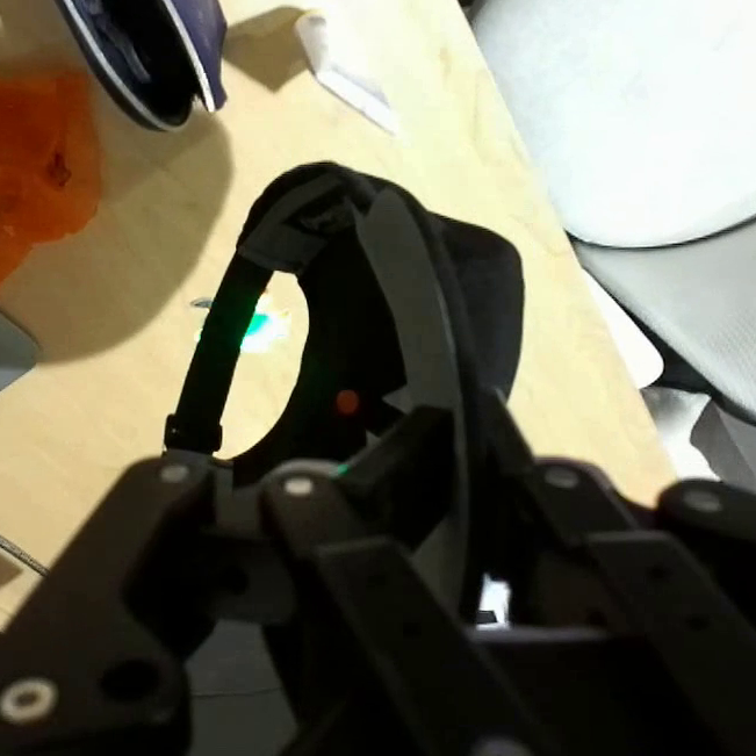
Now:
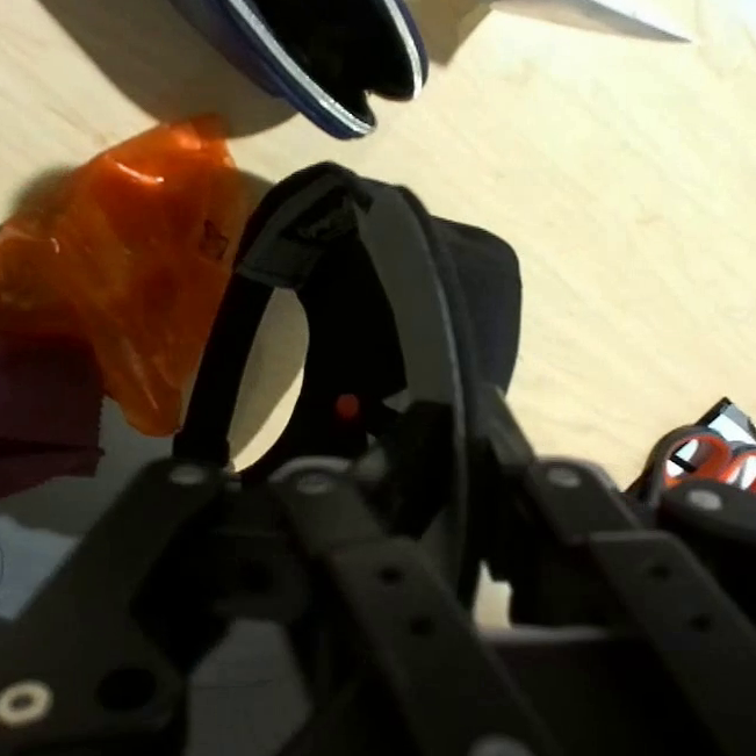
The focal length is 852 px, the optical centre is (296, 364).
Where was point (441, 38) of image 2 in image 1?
[274, 72]
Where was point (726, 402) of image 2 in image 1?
hidden
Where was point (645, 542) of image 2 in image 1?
on the gripper
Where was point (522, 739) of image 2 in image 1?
on the gripper
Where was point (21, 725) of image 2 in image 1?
on the gripper
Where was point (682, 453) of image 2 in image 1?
hidden
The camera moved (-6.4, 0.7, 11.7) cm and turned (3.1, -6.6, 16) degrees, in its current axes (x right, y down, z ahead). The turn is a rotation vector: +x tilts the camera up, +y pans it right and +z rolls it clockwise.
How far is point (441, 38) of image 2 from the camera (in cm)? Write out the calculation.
Same point in image 1: (274, 72)
Lens distortion: small
With the camera's turn undone = (274, 72) rotated by (-3.1, 6.6, -16) degrees = (299, 126)
Shift in x = 299 - 441 = -142 px
Pixels from centre = 299 - 296 = 3 px
Depth = (focal length * move right - pixels from centre * move ahead) / shift = (852 * (-6.4) - 3 * 11.7) / (-142) = (-5452.8 - 35.1) / (-142) = -5487.9 / (-142) = 38.6 cm
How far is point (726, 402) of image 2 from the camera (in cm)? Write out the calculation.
Same point in image 1: hidden, so can't triangulate
Depth ~ 55.2 cm
